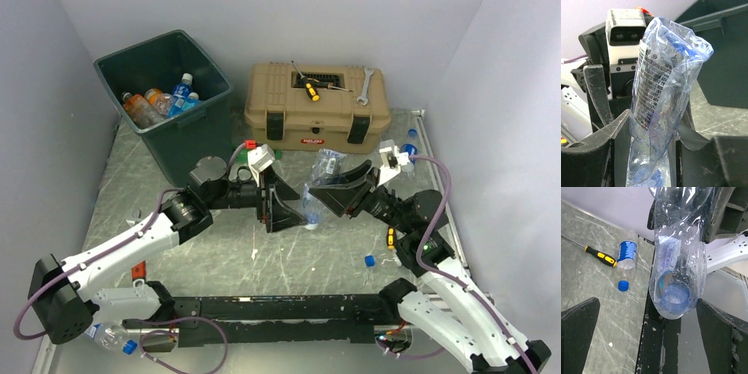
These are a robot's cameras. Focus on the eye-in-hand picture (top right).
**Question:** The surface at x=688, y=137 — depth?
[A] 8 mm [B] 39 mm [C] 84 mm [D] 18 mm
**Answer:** [C] 84 mm

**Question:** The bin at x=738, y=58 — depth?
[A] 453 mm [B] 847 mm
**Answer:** [A] 453 mm

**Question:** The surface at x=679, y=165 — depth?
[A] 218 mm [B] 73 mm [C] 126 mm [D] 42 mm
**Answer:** [B] 73 mm

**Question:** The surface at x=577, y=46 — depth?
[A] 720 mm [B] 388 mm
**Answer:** [A] 720 mm

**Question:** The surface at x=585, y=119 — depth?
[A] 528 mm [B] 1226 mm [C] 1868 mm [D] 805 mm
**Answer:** [A] 528 mm

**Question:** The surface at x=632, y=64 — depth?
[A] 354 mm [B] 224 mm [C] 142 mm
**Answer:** [B] 224 mm

